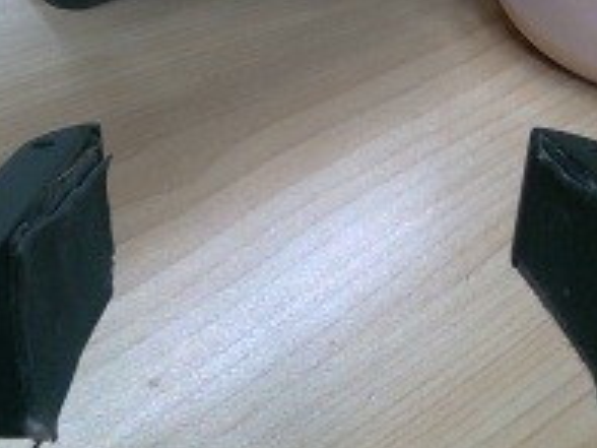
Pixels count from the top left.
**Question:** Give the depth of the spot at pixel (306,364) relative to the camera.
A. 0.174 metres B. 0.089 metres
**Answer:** A. 0.174 metres

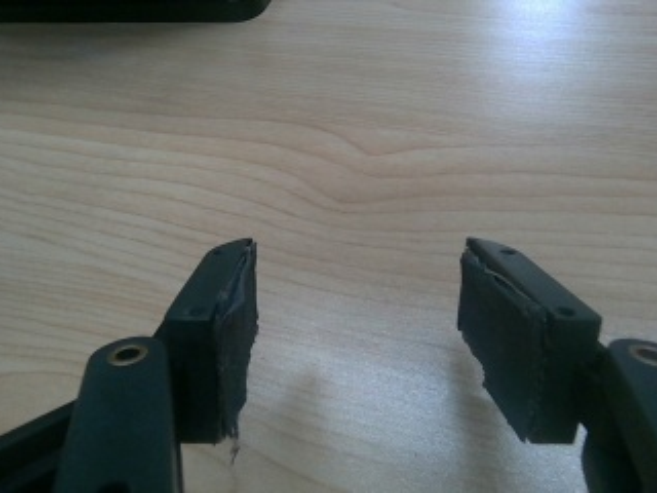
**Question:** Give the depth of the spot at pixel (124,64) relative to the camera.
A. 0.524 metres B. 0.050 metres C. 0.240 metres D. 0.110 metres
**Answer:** C. 0.240 metres

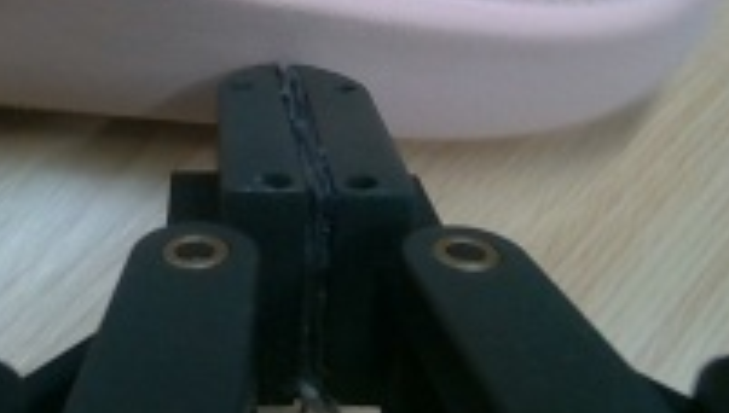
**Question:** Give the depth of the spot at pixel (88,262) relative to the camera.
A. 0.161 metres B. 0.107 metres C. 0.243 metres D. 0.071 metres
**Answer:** B. 0.107 metres

